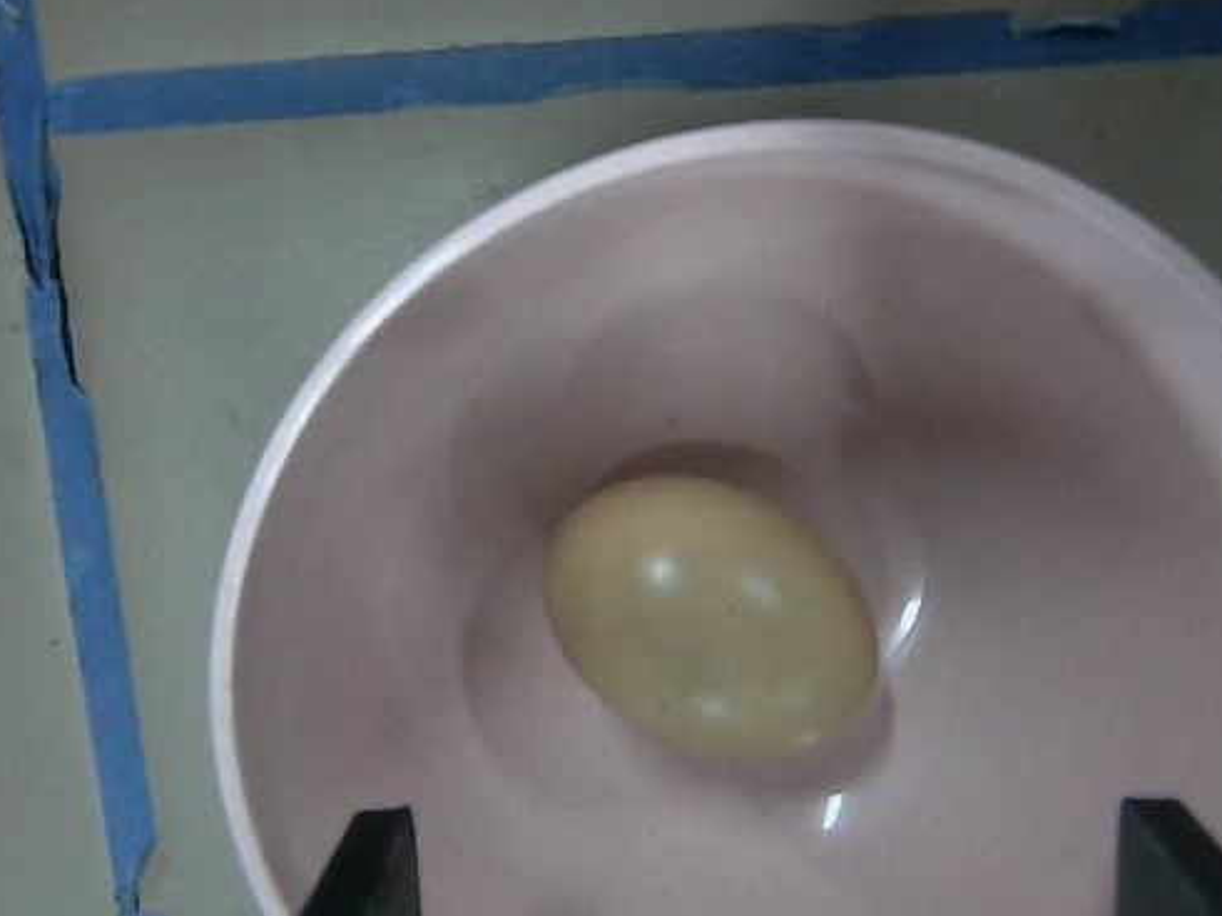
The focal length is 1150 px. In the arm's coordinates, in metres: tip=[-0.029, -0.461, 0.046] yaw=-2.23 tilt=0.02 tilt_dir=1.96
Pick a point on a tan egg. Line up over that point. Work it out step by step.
Tan egg: pixel (713, 613)
Spot straight below the gripper: (749, 760)
Gap right in the picture ≈ -0.005 m
Gap up in the picture ≈ 0.025 m
Picture right, in the arm's axes = (cos(yaw), sin(yaw)) = (cos(-2.23), sin(-2.23)) = (-0.612, -0.790)
Picture up, in the arm's axes = (-sin(yaw), cos(yaw)) = (0.790, -0.612)
Move = gap right * picture right + gap up * picture up = -0.005 * (-0.612, -0.790) + 0.025 * (0.790, -0.612) = (0.023, -0.011) m
Goal = tip + move = (-0.029, -0.461) + (0.023, -0.011) = (-0.006, -0.472) m
Distance to move = sqrt(0.023^2 + (-0.011)^2) = 0.025 m
Lined up before moving (within 0.02 m)? 0.025 >= 0.02, so no
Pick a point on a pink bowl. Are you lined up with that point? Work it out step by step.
Pink bowl: pixel (1111, 446)
Spot straight below the gripper: (749, 760)
Gap right in the picture ≈ 0.056 m
Gap up in the picture ≈ 0.050 m
Picture right, in the arm's axes = (cos(yaw), sin(yaw)) = (cos(-2.23), sin(-2.23)) = (-0.612, -0.790)
Picture up, in the arm's axes = (-sin(yaw), cos(yaw)) = (0.790, -0.612)
Move = gap right * picture right + gap up * picture up = 0.056 * (-0.612, -0.790) + 0.050 * (0.790, -0.612) = (0.005, -0.075) m
Goal = tip + move = (-0.029, -0.461) + (0.005, -0.075) = (-0.024, -0.536) m
Distance to move = sqrt(0.005^2 + (-0.075)^2) = 0.075 m
Lined up (within 0.02 m)? 0.075 >= 0.02, so no
